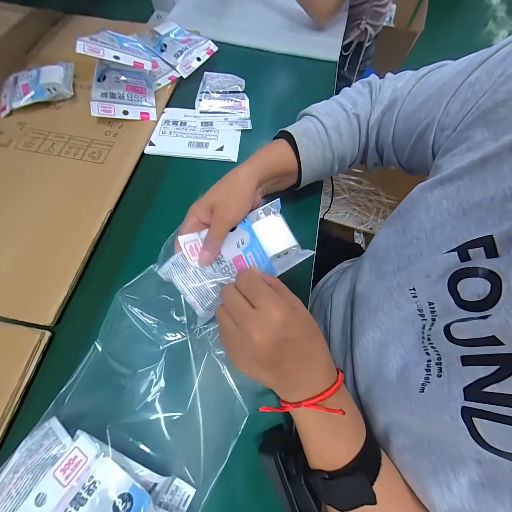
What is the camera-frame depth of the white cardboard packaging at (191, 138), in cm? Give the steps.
Opposite edges: (151, 134), (240, 142)
Physical size across the view ≈ 15.7 cm
Apparent size = √((240 - 151)² + (142 - 134)²) = 89 px
Focal length ≈ 220 px
Depth = focal length · physical size / apparent size = 220 · 15.7 / 89 = 38.8 cm
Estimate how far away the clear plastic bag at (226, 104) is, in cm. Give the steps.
Opposite edges: (222, 73), (222, 129)
Physical size across the view ≈ 10.4 cm
Apparent size = 129 - 73 = 56 px
Depth = focal length · physical size / apparent size = 220 · 10.4 / 56 = 40.9 cm
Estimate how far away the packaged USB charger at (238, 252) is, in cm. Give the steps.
Opposite edges: (158, 274), (279, 198)
Physical size across the view ≈ 16.5 cm
Apparent size = √((279 - 158)² + (274 - 198)²) = 143 px
Depth = focal length · physical size / apparent size = 220 · 16.5 / 143 = 25.4 cm
